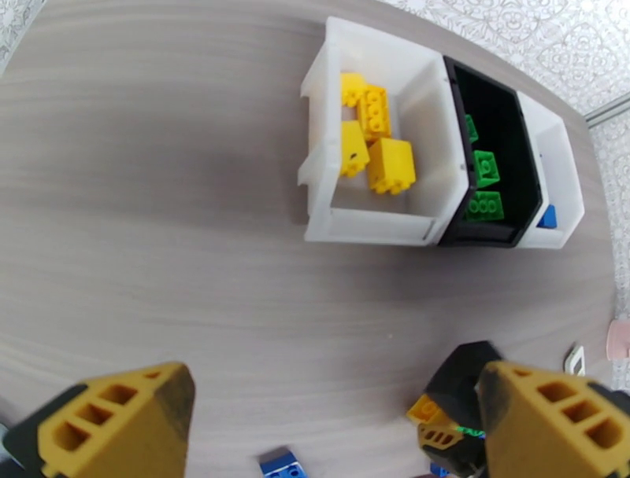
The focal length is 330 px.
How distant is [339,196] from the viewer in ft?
0.95

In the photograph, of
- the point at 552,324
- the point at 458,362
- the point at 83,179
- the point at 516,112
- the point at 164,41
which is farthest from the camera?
the point at 552,324

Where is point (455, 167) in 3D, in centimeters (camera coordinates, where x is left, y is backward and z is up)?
(-10.3, -25.2, 5.0)

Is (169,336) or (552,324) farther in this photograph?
(552,324)

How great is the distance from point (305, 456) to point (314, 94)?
0.32 meters

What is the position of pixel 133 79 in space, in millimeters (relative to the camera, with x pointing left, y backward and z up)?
(184, -243, 141)

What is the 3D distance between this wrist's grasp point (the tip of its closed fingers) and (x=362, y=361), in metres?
0.19

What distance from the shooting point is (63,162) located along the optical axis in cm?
20.7

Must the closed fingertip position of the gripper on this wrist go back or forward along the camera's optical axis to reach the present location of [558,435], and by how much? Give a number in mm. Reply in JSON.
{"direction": "back", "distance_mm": 44}

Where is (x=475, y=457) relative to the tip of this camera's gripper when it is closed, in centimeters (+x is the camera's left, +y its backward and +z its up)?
(-9.9, -7.6, -11.1)

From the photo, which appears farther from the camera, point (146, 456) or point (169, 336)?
point (169, 336)

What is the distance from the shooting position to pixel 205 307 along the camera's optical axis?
23.4 centimetres

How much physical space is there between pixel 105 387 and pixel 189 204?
0.649 ft

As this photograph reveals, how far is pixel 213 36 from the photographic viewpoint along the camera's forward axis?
0.28m

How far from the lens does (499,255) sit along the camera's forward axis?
35.4 cm

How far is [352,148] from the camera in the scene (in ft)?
0.88

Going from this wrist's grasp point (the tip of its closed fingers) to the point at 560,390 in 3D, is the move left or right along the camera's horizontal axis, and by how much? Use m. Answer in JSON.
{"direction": "right", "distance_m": 0.063}

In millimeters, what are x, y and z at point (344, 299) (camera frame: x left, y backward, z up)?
(-13, -275, -60)

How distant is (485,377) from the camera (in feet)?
0.29

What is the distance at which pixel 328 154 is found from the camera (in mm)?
209

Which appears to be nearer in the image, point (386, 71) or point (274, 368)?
point (274, 368)

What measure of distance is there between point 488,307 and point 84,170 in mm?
427

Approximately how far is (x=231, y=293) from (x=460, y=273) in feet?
0.75

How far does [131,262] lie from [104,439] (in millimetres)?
205

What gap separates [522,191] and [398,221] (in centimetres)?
16.7

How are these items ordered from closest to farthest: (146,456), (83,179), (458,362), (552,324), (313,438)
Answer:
1. (146,456)
2. (458,362)
3. (83,179)
4. (313,438)
5. (552,324)

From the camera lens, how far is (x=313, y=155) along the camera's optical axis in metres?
0.24
